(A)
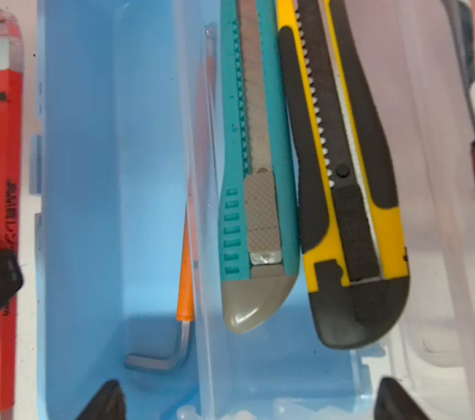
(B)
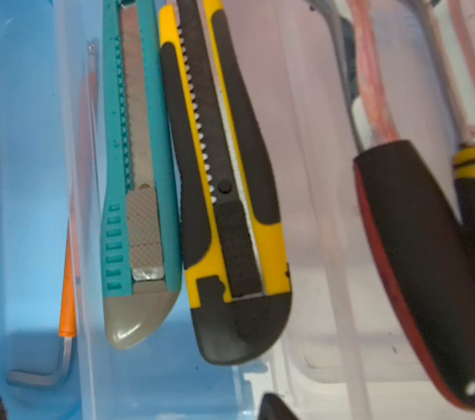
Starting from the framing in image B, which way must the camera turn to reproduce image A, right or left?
left
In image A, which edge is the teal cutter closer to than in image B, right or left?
right
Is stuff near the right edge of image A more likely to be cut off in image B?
no
